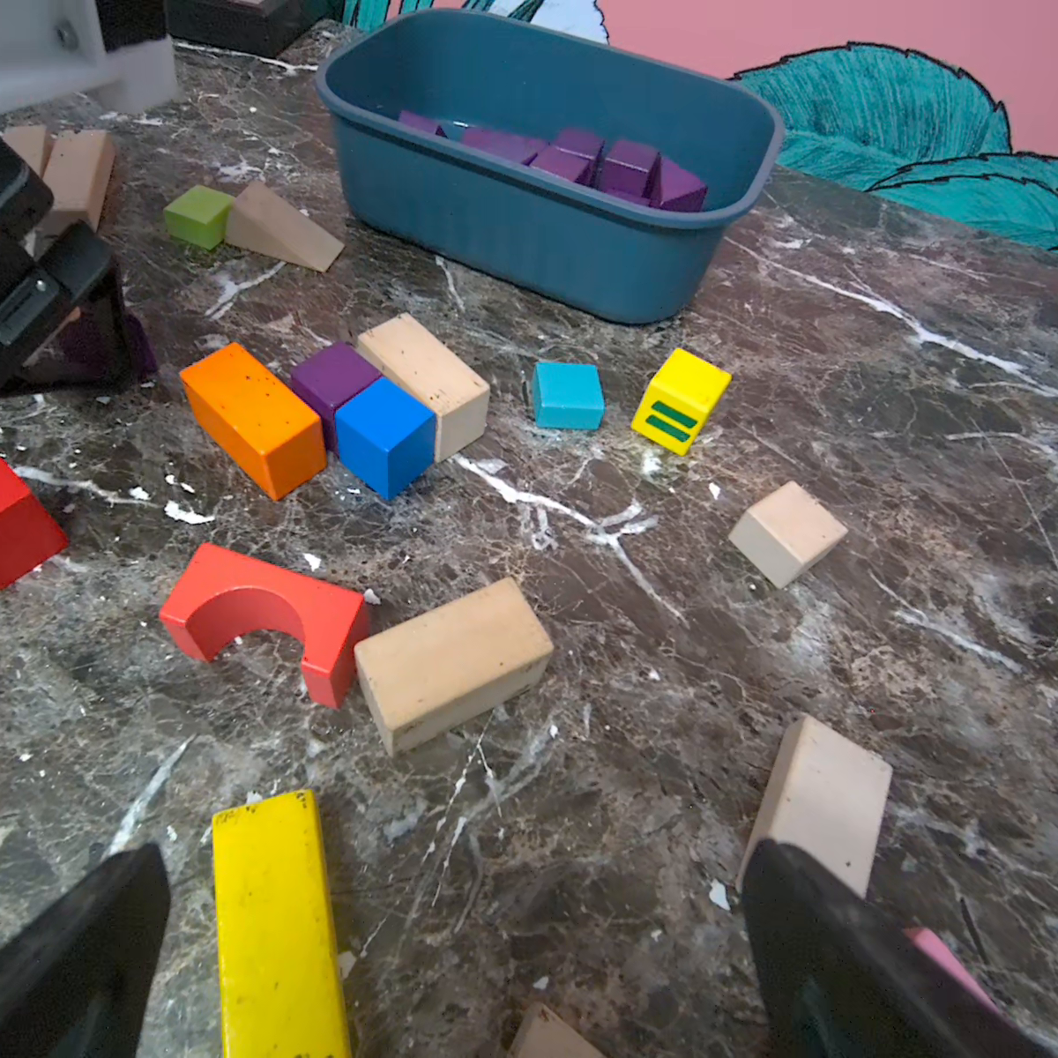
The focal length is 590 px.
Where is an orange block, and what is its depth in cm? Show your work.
Pixel: (262, 424)
Edges: (201, 361), (313, 475)
Apparent size = √((313 − 201)² + (475 − 361)²) = 160 px
Physical size ≈ 6.6 cm
Distance = focal length × physical size / apparent size = 590 × 6.6 / 160 = 24.3 cm
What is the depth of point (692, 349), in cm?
32.6
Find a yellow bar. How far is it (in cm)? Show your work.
Pixel: (279, 979)
Edges: (218, 937), (332, 923)
Apparent size = √((332 − 218)² + (937 − 923)²) = 115 px
Physical size ≈ 3.1 cm
Distance = focal length × physical size / apparent size = 590 × 3.1 / 115 = 15.9 cm
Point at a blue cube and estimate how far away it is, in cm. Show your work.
Pixel: (385, 428)
Edges: (346, 403), (425, 470)
Apparent size = √((425 − 346)² + (470 − 403)²) = 104 px
Physical size ≈ 4.3 cm
Distance = focal length × physical size / apparent size = 590 × 4.3 / 104 = 24.4 cm
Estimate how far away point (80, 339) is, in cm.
25.0
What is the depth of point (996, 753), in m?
0.215
